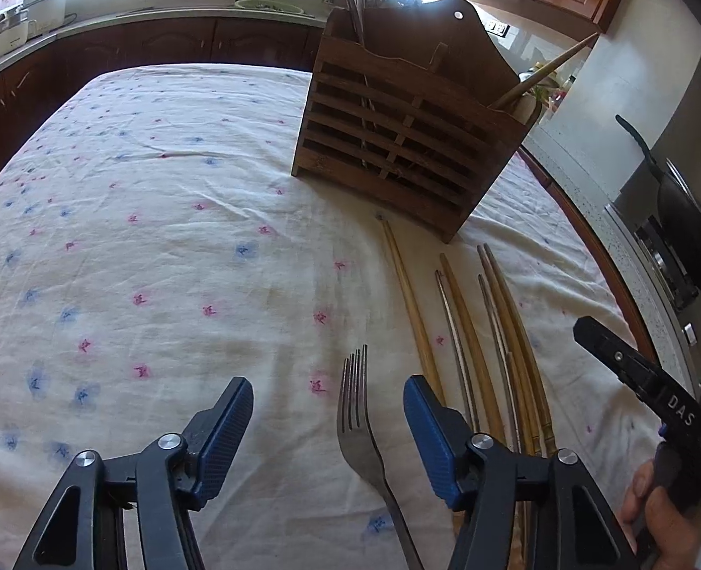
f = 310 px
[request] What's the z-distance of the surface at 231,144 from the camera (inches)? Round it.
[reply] 9 inches
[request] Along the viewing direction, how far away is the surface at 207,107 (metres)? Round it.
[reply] 0.27 metres
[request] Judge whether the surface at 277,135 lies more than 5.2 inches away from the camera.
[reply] yes
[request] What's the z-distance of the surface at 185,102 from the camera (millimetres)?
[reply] 269 millimetres
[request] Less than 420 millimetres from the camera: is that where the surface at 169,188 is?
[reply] yes
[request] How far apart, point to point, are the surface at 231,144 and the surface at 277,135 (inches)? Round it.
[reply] 2 inches
